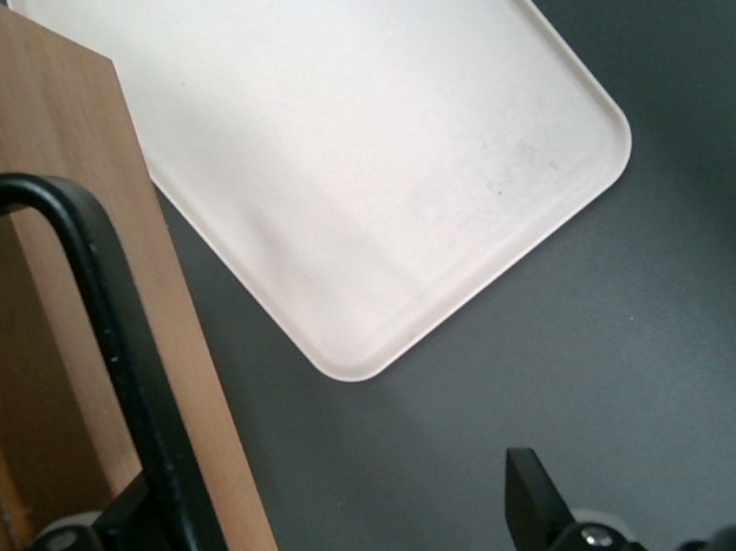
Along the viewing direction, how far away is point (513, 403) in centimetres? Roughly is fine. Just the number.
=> 39
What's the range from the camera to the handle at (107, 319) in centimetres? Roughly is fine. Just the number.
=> 11
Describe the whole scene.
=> A pale tray with rounded corners lies on a dark grey surface, with no items visible on it. On the left is a light brown wooden piece with a curved black bar in front of it. Black parts, likely of the gripper, show along the bottom edge.
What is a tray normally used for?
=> Carrying or holding items
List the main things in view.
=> Pale tray, wooden piece, curved black bar, dark grey surface, black gripper parts
